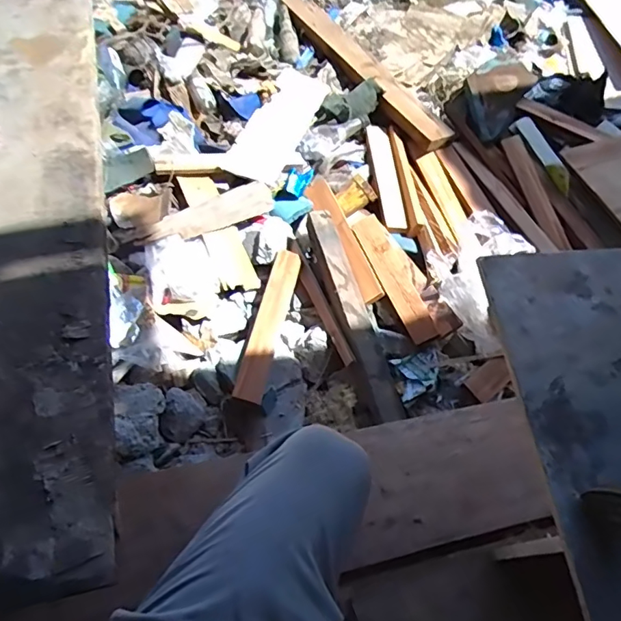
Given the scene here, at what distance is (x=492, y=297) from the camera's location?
0.534m

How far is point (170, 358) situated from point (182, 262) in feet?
0.745

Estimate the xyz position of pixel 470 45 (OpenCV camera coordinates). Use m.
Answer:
(0.473, -0.785, 1.511)

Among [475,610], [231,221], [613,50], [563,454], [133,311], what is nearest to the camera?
[563,454]

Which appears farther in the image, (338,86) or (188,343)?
(338,86)

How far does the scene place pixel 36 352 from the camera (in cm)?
54.1

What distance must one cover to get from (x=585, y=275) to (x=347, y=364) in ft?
1.709

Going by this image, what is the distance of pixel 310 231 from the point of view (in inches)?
43.87

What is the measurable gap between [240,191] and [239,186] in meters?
0.013

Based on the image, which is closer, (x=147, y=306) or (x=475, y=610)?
(x=475, y=610)

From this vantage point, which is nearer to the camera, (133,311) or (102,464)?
(102,464)

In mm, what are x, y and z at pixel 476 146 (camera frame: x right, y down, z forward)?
(430, -425, 1324)

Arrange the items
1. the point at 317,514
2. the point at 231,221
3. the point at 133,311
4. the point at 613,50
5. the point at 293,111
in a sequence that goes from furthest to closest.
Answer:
the point at 613,50, the point at 293,111, the point at 231,221, the point at 133,311, the point at 317,514

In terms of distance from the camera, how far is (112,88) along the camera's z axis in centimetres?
129.4

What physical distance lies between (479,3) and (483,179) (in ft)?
2.483

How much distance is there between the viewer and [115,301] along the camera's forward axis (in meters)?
1.032

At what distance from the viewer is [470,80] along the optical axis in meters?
1.385

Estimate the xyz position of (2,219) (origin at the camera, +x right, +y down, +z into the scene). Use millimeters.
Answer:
(-372, -109, 616)

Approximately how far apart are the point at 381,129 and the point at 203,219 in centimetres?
52.9

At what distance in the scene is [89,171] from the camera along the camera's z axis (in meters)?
0.651

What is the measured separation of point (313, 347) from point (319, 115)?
65.4cm

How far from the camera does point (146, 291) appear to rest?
1.039m

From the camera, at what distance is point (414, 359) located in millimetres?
1003
